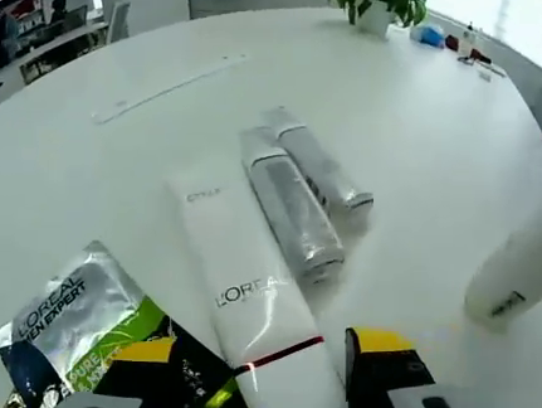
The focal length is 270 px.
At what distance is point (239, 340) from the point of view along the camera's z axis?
0.332 feet

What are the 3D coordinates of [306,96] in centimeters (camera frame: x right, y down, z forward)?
(4.4, -13.2, 30.9)

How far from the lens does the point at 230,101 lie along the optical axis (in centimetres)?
29.4

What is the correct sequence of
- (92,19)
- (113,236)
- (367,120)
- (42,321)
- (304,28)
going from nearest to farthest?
(42,321) < (113,236) < (367,120) < (304,28) < (92,19)

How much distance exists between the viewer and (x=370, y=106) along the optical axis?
0.304 meters

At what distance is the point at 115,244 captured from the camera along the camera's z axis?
6.22 inches

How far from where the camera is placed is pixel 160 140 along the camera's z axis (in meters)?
0.239

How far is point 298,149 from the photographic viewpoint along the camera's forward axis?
18.9cm

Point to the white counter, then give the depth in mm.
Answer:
(102,185), 196 mm

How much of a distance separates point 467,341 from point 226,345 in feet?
0.480

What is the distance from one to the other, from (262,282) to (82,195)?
0.177 metres

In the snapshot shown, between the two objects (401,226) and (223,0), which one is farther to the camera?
(223,0)

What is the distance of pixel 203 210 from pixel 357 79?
0.335 metres

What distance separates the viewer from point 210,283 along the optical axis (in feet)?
0.413

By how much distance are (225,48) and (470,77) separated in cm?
68.6

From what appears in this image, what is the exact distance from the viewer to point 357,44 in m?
0.554

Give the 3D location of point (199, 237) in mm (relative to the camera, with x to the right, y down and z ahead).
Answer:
(-41, 19, 148)

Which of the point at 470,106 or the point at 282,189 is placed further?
the point at 470,106
